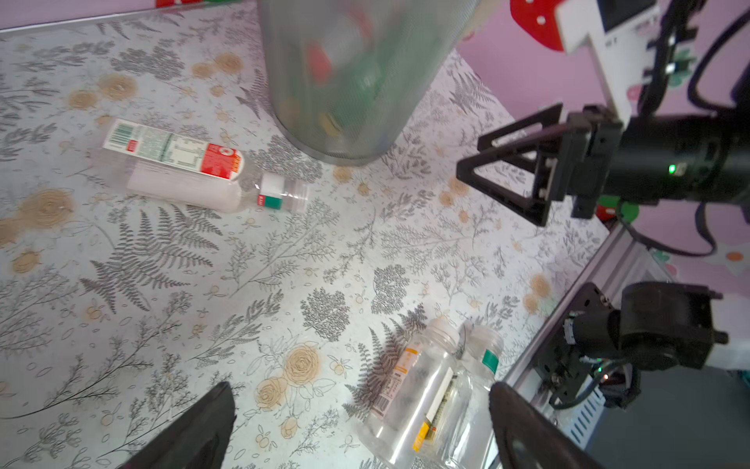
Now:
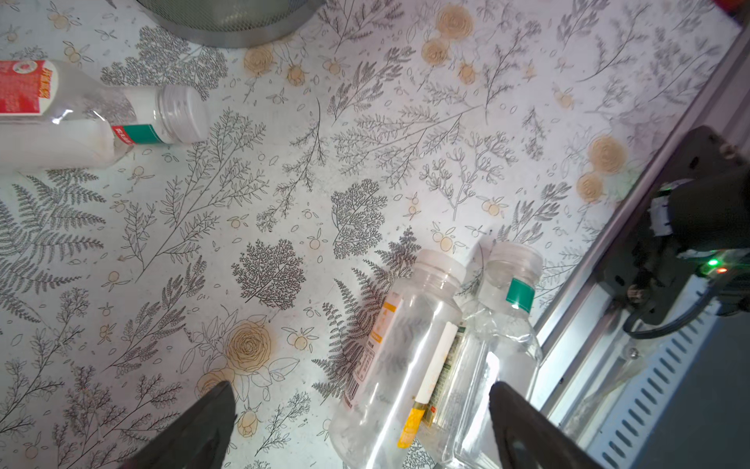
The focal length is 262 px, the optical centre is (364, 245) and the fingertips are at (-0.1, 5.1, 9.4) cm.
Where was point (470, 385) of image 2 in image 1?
[458, 415]
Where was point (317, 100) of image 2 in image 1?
[374, 207]
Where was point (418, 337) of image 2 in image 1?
[431, 373]
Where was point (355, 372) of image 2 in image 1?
[384, 393]
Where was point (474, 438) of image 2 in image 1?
[459, 455]
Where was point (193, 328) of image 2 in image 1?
[264, 341]
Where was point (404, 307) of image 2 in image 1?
[424, 351]
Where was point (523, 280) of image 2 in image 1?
[492, 351]
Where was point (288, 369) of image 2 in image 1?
[326, 388]
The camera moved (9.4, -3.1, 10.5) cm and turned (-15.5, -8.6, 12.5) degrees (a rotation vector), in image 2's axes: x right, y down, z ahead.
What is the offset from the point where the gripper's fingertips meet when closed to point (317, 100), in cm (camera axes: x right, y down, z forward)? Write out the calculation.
In image 1: (374, 207)
Lens distortion: small
With the camera's turn undone = (374, 207) rotated by (15.5, 8.6, -12.5) degrees = (399, 123)
Shift in x = 399 - 317 = 82 px
Pixels from centre = 399 - 364 = 35 px
Depth = (focal length * move right - pixels from centre * move ahead) / shift = (262 * 9.4 - 35 * 10.5) / 82 = (2462.8 - 367.5) / 82 = 2095.3 / 82 = 25.6 cm
Right of the camera: about -4.6 cm
Down from the camera: about -13.3 cm
From the fingertips = (right, down, depth) - fingertips = (-4.6, -13.3, 25.6) - (-0.1, 5.1, 9.4) = (-4.5, -18.4, 16.2) cm
Between the fingers? no
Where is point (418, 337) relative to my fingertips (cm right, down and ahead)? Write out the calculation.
In image 1: (431, 373)
Lens distortion: small
With the camera's turn undone = (431, 373) rotated by (15.5, 8.6, -12.5) degrees = (486, 278)
Shift in x = 486 - 418 = 68 px
Pixels from centre = 486 - 364 = 122 px
Depth = (focal length * move right - pixels from centre * move ahead) / shift = (262 * 9.4 - 122 * 10.5) / 68 = (2462.8 - 1281) / 68 = 1181.8 / 68 = 17.4 cm
Right of the camera: about 3.6 cm
Down from the camera: about 5.7 cm
From the fingertips = (right, down, depth) - fingertips = (3.6, 5.7, 17.4) - (-0.1, 5.1, 9.4) = (3.7, 0.6, 8.0) cm
Between the fingers? no
